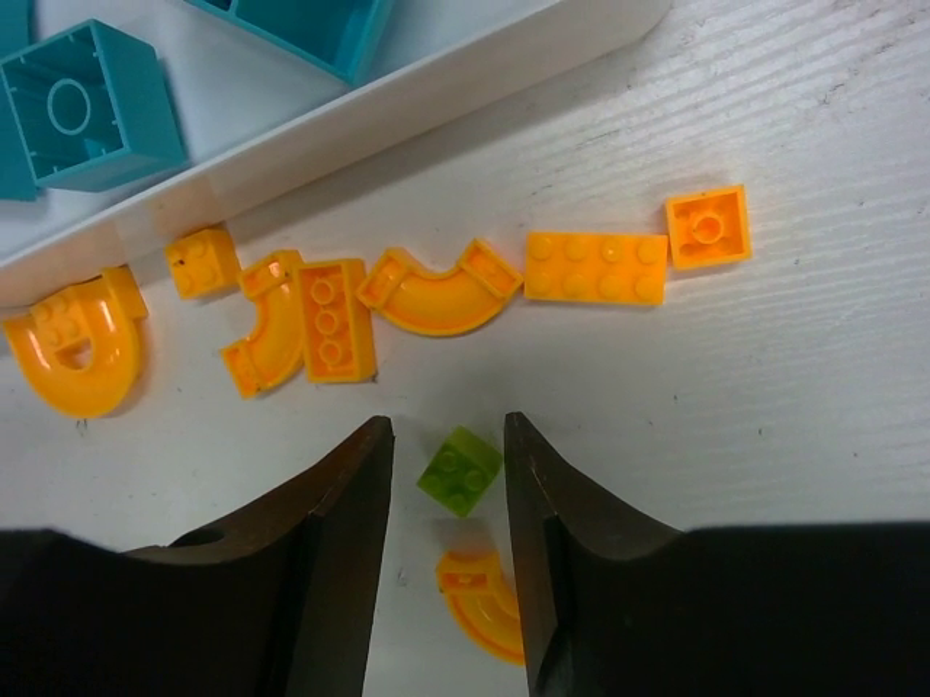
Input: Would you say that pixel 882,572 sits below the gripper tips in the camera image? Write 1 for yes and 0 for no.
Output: 1
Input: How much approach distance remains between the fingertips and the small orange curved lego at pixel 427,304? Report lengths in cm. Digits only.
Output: 2.3
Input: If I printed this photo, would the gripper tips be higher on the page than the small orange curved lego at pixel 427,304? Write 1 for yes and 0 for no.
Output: 0
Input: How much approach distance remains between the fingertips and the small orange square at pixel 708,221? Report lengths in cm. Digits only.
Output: 2.1
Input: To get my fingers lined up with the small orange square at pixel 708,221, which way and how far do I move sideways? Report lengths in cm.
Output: right: 5.8
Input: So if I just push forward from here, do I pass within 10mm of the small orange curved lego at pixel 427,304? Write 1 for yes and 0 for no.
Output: 0
